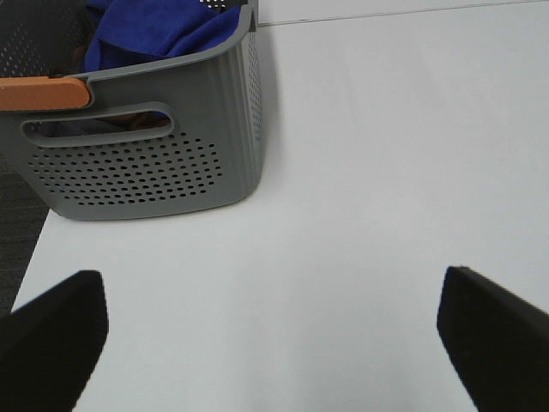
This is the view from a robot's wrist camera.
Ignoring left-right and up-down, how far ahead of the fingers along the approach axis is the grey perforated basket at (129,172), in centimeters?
About 26.9 cm.
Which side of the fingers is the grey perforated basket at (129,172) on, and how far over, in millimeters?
Close to 128 mm left.
